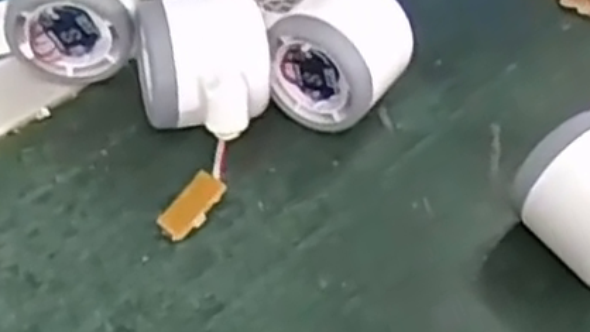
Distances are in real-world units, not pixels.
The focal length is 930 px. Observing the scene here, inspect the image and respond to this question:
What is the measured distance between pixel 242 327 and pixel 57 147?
0.420ft

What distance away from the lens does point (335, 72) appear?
0.421m

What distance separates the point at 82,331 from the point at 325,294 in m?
0.099

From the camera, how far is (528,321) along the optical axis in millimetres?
380

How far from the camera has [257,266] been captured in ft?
1.285

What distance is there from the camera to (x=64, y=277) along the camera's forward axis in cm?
38.4

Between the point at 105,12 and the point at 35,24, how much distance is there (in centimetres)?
3.4

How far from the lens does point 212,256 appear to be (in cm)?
39.3

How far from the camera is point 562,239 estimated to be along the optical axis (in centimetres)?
37.7

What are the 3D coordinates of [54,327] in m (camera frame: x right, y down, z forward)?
(-0.095, 0.063, 0.367)

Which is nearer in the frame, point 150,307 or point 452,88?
point 150,307

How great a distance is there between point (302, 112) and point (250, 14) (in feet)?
0.177

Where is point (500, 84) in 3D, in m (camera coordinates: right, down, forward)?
(0.106, -0.042, 0.478)

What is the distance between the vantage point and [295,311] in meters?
0.377

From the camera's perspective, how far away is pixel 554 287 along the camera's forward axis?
39.2 centimetres

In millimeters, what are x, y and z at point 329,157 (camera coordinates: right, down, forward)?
(16, -4, 438)

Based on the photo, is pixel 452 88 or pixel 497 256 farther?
pixel 452 88

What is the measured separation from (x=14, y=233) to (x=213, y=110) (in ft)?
0.327

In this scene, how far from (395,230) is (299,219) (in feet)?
0.140

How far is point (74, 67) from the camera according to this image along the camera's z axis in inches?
17.63
